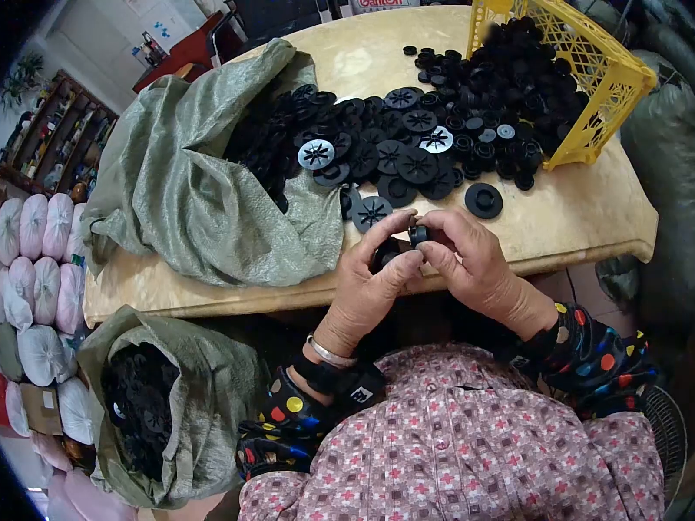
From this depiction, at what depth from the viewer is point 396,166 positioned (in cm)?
33.1

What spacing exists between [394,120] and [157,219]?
0.447 meters

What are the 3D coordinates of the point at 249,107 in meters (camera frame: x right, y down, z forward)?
(-0.213, -0.325, 0.474)

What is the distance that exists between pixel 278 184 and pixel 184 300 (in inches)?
10.42

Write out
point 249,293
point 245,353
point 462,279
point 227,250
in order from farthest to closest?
point 245,353 → point 249,293 → point 227,250 → point 462,279

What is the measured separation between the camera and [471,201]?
31.0 centimetres

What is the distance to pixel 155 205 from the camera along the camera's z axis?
0.421 meters

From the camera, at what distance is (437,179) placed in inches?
12.65

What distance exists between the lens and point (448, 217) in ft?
0.728

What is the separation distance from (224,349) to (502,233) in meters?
0.455

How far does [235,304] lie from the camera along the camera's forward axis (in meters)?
0.380

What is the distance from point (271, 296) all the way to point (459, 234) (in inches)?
10.31

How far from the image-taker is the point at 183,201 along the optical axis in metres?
0.415

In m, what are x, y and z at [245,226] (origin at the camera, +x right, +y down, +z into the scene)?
(-0.136, -0.045, 0.336)

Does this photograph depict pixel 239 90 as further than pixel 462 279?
Yes

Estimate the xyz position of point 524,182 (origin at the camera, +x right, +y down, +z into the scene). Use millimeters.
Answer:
(241, -110, 298)

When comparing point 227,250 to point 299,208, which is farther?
point 299,208

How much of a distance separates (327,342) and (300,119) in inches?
13.66

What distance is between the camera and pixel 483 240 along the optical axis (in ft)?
0.679

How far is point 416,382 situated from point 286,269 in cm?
21.7

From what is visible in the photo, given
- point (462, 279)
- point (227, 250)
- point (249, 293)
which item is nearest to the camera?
point (462, 279)

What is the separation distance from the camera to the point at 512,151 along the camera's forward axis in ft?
0.979
